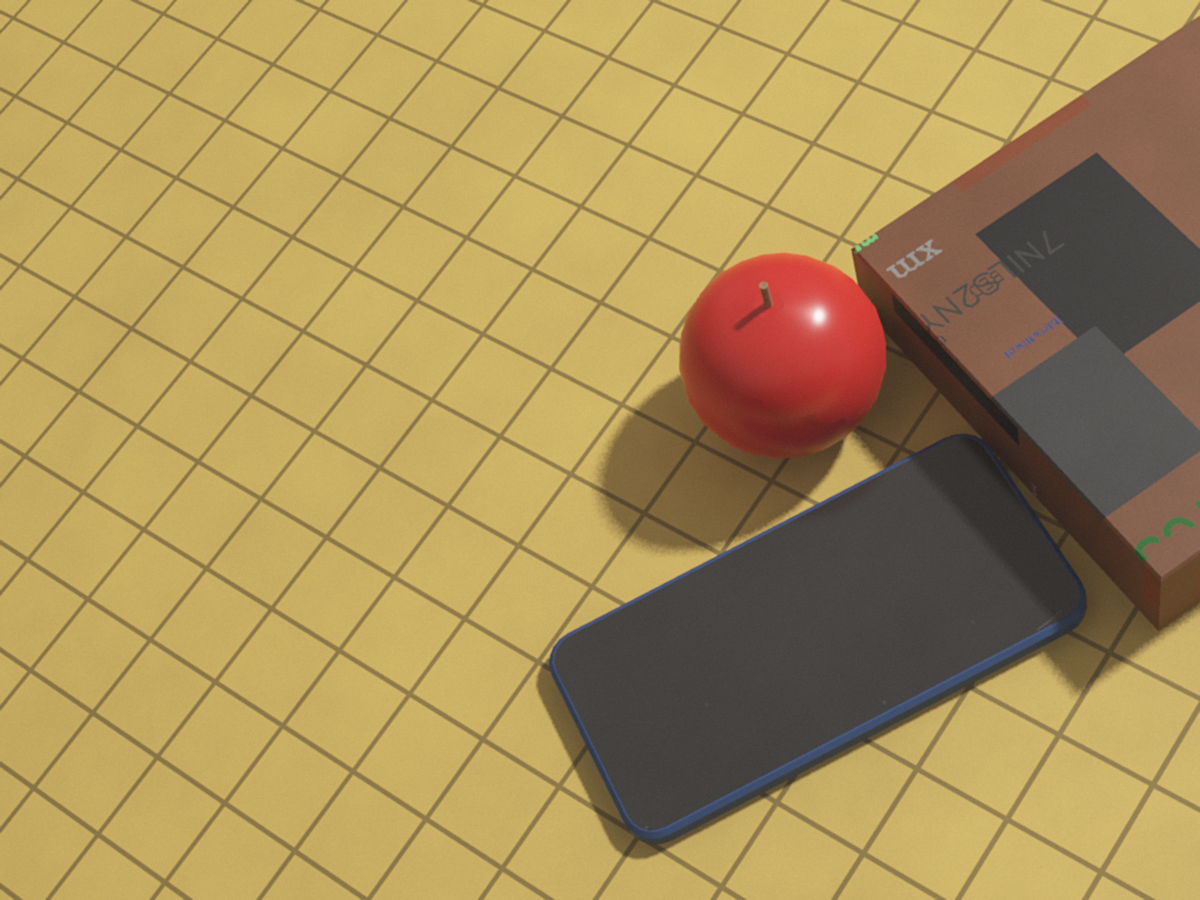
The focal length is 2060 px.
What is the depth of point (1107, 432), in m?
0.578
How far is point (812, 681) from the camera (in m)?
0.589
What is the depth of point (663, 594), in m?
0.613
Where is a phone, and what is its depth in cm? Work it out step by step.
Location: (814, 636)
Edges: (589, 752), (1039, 519)
Size in the image = sqrt((1039 - 589)^2 + (752 - 519)^2) = 507 px
Physical size: about 14.7 cm
Depth = focal length * physical size / size in the image = 2060 * 14.7 / 507 = 59.7 cm
